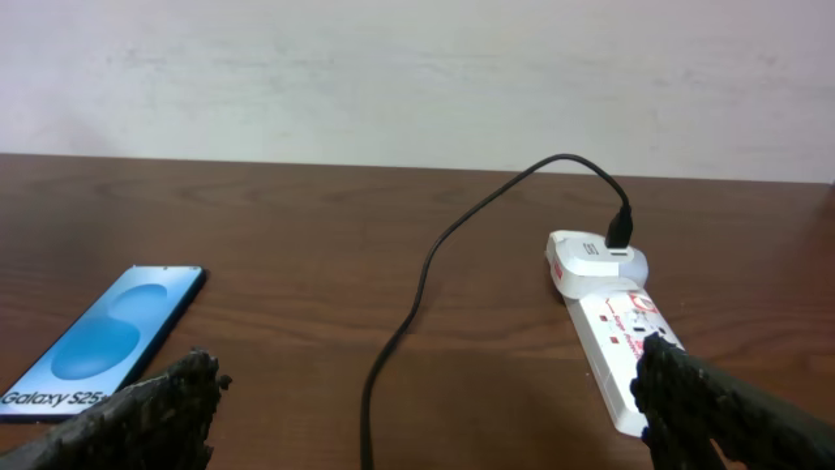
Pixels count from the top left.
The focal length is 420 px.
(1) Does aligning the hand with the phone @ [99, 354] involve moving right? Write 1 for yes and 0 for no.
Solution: 0
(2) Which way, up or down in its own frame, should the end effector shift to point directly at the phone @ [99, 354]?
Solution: down
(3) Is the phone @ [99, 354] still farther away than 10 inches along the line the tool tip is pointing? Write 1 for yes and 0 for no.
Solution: 0
